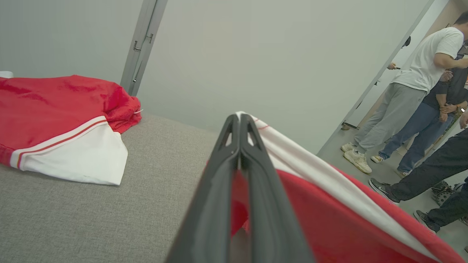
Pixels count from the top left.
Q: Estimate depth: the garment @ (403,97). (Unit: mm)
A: 1563 mm
